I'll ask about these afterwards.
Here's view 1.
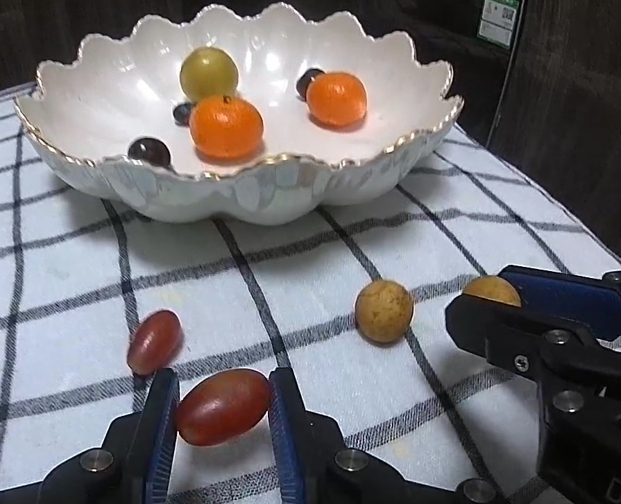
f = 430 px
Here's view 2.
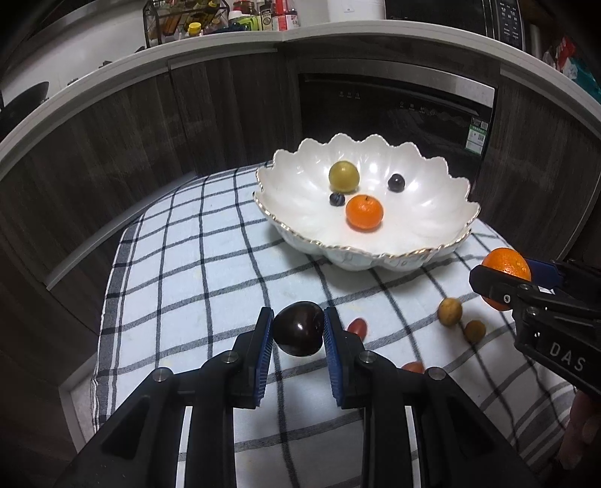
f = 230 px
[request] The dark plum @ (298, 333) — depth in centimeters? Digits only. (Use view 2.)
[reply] 10.3
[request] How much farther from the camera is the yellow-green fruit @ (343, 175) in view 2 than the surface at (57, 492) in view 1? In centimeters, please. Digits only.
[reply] 26.6
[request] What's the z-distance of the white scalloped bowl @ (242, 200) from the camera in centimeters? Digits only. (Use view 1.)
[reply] 18.1
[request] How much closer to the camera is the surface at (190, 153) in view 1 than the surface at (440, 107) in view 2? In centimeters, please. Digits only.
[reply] 10.6
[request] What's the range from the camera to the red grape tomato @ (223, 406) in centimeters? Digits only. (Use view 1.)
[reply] 10.4
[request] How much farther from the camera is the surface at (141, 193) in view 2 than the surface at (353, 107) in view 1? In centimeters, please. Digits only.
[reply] 21.0
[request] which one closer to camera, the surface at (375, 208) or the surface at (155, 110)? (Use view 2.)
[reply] surface at (375, 208)
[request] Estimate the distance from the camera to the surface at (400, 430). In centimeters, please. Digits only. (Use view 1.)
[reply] 15.7
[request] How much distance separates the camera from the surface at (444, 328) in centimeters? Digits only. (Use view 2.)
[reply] 18.7
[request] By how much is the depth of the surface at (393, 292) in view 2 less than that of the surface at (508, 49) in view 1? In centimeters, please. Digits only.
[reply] 22.8
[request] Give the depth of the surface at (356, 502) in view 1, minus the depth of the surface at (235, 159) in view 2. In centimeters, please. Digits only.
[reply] -61.5
